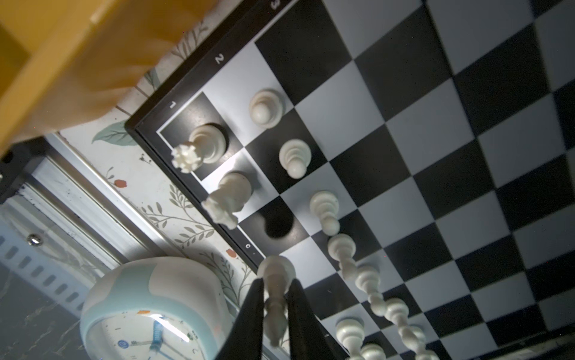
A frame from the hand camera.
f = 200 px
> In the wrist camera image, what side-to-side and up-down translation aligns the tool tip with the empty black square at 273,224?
left: 0.1 cm / up: 0.9 cm
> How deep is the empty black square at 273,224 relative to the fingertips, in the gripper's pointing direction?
3.3 cm
